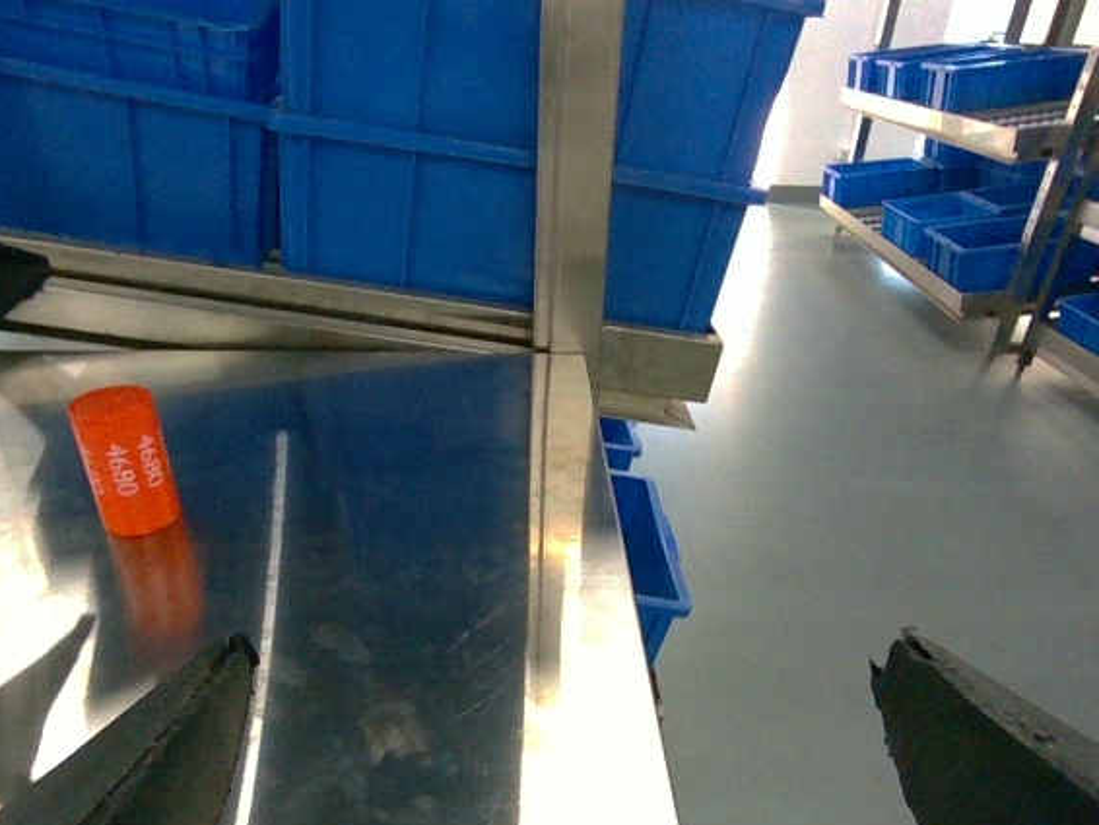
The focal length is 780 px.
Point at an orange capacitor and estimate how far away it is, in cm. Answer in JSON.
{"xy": [117, 428], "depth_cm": 44.8}
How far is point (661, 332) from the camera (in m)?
0.799
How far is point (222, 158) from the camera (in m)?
0.799
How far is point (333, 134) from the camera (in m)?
0.724
